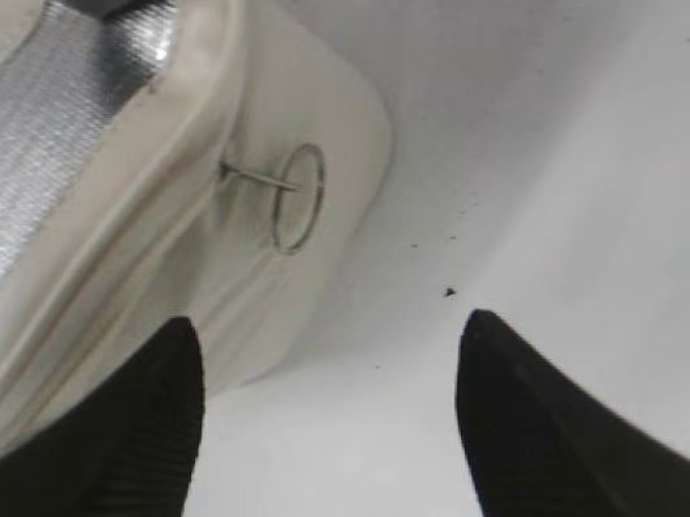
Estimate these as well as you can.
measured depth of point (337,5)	24.5cm
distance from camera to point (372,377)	23.0cm
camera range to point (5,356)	11.7cm
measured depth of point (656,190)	19.8cm
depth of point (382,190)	23.0cm
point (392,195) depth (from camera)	22.9cm
